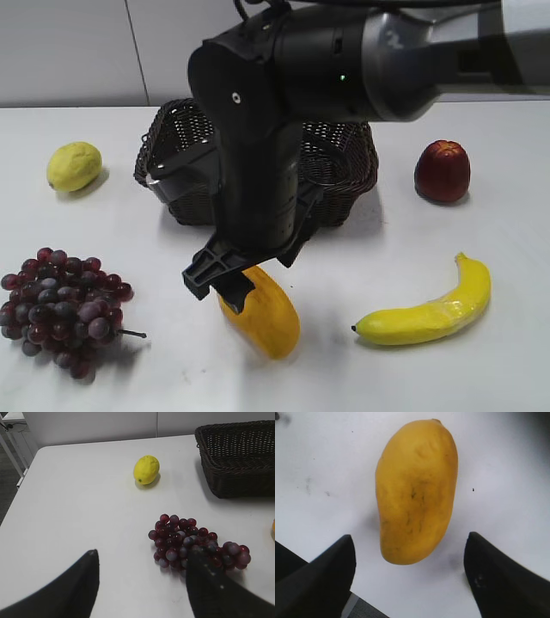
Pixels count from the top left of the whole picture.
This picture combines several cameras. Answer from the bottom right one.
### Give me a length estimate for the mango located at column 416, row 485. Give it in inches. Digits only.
4.3

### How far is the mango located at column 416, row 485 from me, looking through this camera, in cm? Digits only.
14.1

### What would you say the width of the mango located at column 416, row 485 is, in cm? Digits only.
5.8

